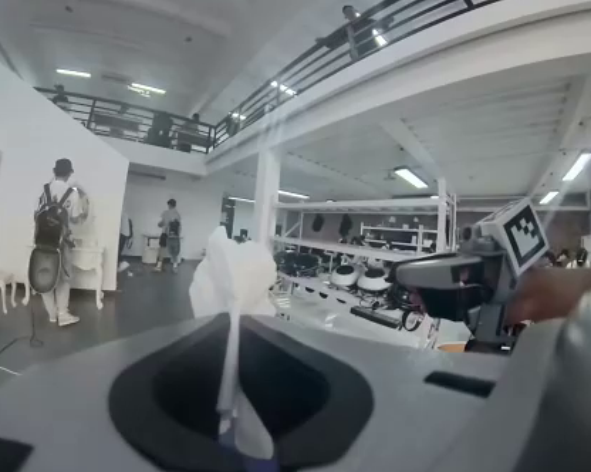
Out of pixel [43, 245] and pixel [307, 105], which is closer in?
pixel [43, 245]
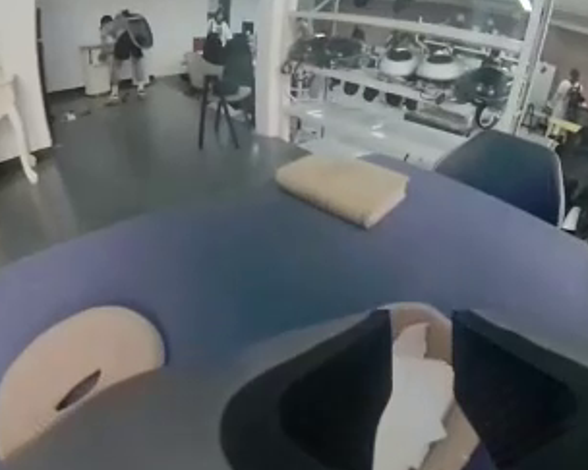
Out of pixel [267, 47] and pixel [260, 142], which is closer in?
pixel [267, 47]
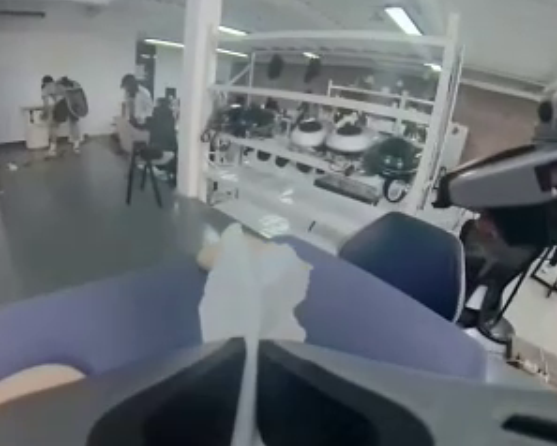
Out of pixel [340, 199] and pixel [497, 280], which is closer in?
pixel [497, 280]
